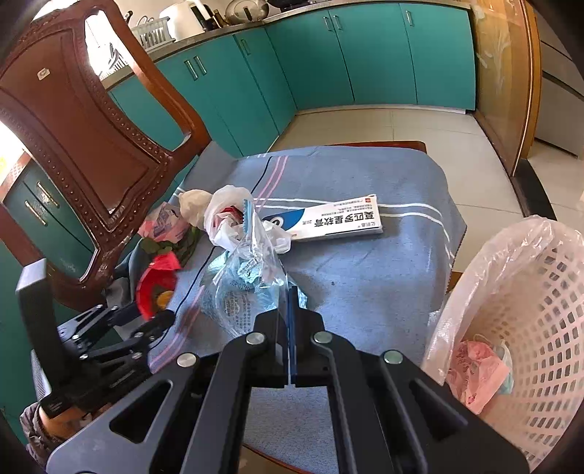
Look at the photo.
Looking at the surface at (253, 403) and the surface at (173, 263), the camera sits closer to the surface at (253, 403).
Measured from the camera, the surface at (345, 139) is 44.1 inches away.
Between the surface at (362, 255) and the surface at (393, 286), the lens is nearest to the surface at (393, 286).
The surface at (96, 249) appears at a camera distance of 9.5 inches.
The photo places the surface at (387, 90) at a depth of 43.0 inches.
